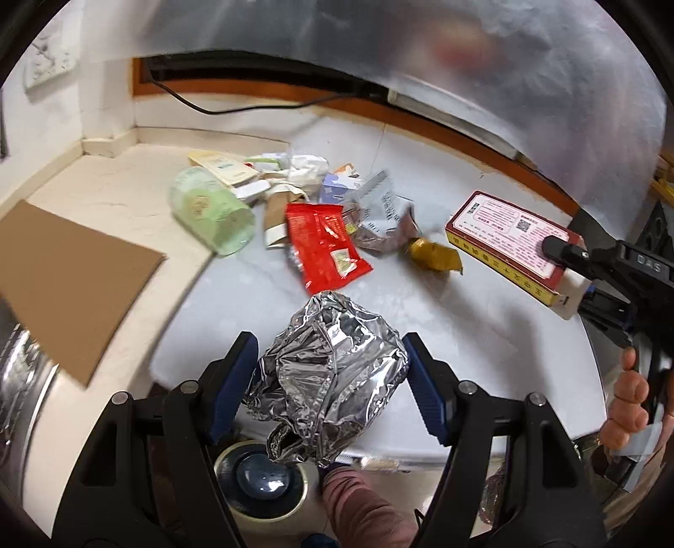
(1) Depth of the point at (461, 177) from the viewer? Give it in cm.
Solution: Roughly 40.6 centimeters
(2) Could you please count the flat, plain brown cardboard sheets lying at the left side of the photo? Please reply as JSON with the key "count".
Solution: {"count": 1}
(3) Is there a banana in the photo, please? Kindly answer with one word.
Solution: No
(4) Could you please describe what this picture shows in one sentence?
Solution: A black gripper holds a ball of crumpled silver foil over a white surface strewn with packaging and wrappers, while a second gripper at the right, held by a hand, grips a small box.
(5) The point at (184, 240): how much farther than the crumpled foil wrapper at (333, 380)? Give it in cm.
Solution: Roughly 18.9 centimeters
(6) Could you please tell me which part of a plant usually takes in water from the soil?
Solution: The roots
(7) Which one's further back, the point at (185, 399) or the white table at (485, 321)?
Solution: The white table at (485, 321)
